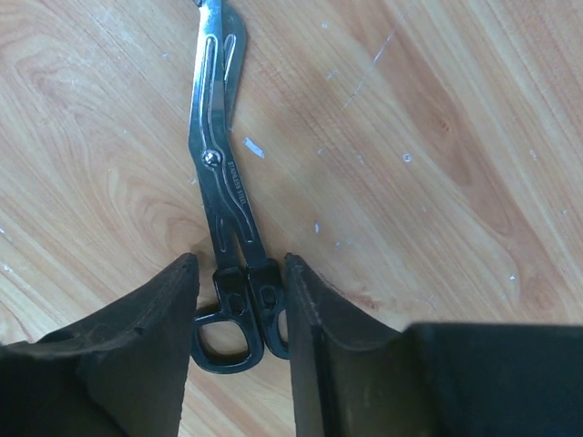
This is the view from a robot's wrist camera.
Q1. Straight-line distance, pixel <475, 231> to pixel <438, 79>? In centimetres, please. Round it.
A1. 6 cm

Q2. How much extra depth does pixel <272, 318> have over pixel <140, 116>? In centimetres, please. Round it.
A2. 3 cm

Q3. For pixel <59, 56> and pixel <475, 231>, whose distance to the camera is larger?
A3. pixel <475, 231>

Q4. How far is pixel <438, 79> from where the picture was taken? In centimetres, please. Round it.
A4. 13 cm

